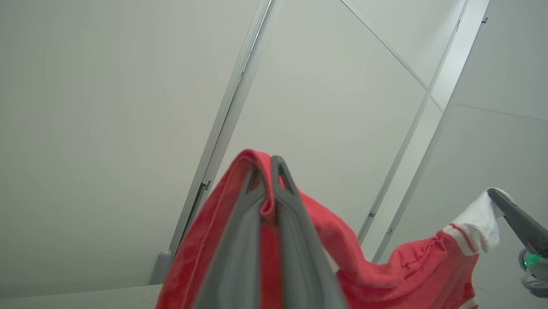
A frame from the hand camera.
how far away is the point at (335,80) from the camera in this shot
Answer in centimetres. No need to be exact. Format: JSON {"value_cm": 81}
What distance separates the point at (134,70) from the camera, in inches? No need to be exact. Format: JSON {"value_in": 19}
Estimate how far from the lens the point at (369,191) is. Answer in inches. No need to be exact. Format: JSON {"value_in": 47}
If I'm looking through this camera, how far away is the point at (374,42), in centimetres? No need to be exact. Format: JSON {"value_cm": 86}
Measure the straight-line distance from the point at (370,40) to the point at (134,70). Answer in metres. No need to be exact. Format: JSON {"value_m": 0.84}
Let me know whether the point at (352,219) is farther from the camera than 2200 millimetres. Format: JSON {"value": false}
